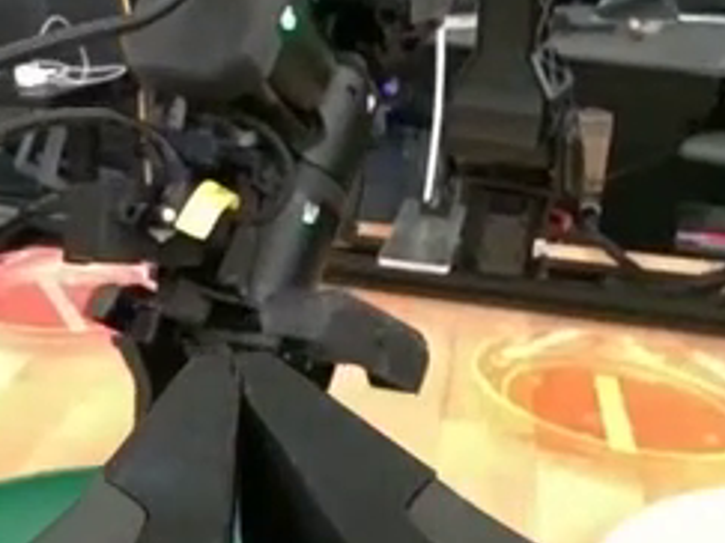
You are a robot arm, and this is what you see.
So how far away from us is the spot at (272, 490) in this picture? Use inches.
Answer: ~3.3 inches
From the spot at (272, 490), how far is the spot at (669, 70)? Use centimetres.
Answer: ~101.2 centimetres
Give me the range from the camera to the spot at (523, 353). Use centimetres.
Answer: ~63.1 centimetres
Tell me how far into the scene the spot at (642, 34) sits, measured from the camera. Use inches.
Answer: ~45.8 inches
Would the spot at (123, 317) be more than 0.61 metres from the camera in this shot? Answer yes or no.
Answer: no
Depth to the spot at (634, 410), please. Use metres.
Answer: ~0.576 metres
